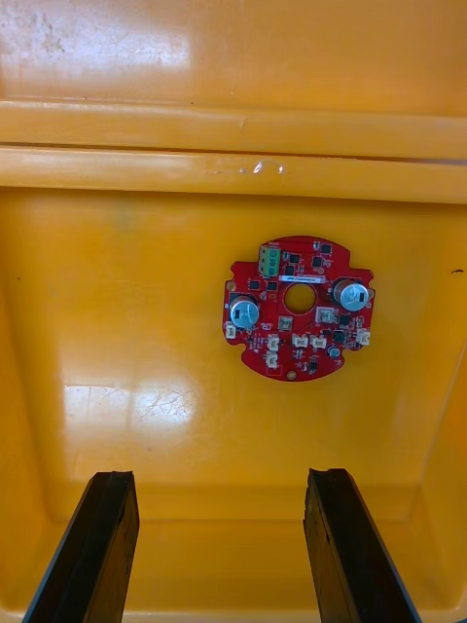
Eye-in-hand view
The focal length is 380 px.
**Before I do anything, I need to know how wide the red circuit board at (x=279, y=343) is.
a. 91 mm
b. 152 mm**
a.

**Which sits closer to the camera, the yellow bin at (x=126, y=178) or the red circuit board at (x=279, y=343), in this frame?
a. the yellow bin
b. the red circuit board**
a.

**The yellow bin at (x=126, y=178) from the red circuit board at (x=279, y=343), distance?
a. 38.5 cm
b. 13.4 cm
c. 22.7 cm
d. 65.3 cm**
b.

